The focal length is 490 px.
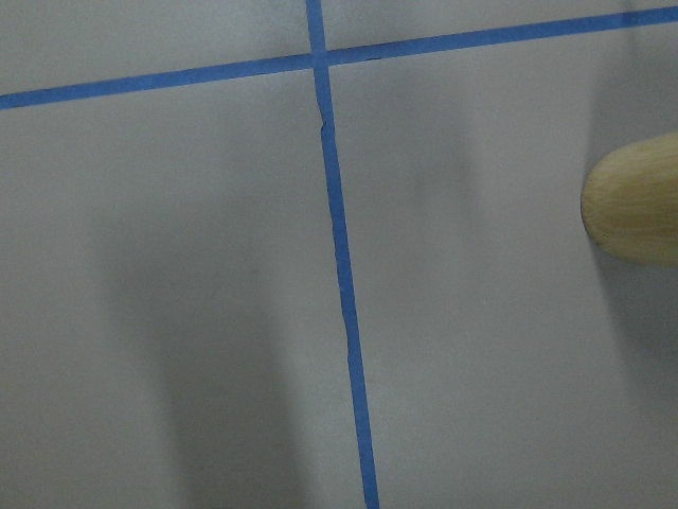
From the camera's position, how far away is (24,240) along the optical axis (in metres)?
0.34

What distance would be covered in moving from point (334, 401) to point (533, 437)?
5.63 inches

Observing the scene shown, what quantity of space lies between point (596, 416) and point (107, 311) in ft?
1.16

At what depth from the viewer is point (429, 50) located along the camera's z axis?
0.33 m

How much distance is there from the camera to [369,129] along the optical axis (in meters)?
0.34

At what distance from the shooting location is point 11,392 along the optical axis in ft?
1.15

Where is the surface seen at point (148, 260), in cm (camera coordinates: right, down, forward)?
(-13.4, 0.5, 34.2)

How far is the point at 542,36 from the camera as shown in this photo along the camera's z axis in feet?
1.08

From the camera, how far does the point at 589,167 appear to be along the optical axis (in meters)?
0.33

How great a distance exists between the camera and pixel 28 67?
33.6cm

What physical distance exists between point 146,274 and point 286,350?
0.11 m

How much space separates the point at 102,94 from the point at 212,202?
0.344ft

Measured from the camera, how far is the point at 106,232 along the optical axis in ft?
1.12

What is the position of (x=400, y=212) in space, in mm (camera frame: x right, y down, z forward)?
(42, -28, 338)

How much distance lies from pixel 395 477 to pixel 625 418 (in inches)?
6.59

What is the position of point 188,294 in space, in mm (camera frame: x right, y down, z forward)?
(-107, 29, 343)

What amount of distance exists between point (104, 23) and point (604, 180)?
346 mm

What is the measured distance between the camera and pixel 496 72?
13.04 inches
